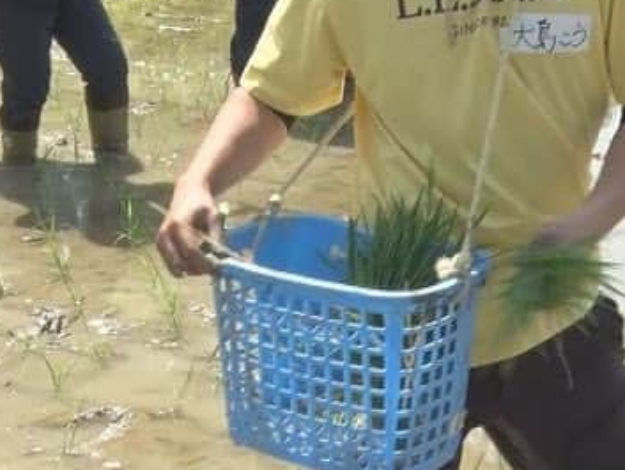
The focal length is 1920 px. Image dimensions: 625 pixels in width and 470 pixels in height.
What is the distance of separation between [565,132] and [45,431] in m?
2.01

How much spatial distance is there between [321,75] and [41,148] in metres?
4.15

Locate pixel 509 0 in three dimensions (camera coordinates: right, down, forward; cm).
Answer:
(25, -30, 245)

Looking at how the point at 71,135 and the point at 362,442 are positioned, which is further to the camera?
the point at 71,135

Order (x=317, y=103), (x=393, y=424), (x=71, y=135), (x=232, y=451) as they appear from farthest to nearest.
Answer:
(x=71, y=135) → (x=232, y=451) → (x=317, y=103) → (x=393, y=424)

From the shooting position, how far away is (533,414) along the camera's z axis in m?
2.52

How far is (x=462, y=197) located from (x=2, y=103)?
4.10m

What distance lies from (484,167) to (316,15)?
0.38 meters

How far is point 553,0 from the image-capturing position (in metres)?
2.44

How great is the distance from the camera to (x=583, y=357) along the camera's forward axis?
99.7 inches

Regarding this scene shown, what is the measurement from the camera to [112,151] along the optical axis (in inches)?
259

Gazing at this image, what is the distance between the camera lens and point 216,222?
8.00 feet

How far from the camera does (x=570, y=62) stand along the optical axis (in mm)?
2473

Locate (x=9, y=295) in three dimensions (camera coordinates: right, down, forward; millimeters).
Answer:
(-800, 158, 5137)

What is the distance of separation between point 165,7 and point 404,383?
700 cm

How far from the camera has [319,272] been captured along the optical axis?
2.66m

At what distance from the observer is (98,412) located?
4.33 m

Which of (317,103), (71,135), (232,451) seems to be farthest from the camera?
(71,135)

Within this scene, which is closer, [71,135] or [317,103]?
[317,103]

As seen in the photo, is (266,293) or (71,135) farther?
(71,135)

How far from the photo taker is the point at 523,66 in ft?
8.10

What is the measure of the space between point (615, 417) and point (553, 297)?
25 centimetres

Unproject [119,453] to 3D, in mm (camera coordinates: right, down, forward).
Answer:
(-406, 458, 4112)
